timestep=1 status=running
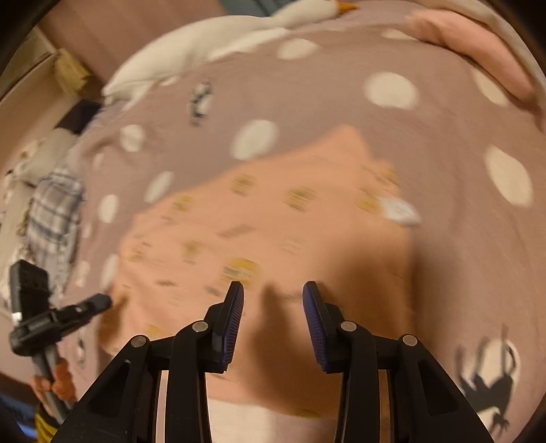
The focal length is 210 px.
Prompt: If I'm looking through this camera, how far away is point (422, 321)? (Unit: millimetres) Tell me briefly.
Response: About 101 millimetres from the camera.

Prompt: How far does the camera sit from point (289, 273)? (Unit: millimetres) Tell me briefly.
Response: 151 millimetres.

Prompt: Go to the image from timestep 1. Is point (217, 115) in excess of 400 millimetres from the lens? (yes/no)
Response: No

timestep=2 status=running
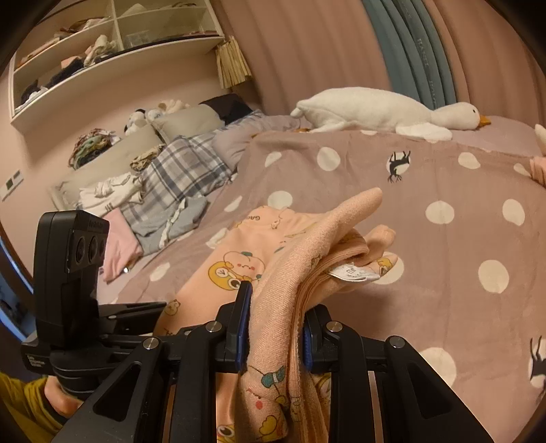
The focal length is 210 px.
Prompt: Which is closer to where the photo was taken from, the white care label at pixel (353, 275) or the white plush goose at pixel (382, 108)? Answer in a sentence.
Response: The nearer one is the white care label.

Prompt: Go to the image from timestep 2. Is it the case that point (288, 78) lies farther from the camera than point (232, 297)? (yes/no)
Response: Yes

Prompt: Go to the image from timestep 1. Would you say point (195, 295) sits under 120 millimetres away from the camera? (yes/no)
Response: No

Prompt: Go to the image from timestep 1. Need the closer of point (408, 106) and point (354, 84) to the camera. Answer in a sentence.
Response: That would be point (408, 106).

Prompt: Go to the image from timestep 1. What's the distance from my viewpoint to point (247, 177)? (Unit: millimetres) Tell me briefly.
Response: 221 millimetres, roughly.

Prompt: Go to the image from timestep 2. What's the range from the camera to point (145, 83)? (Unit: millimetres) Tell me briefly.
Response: Depth: 1014 millimetres.

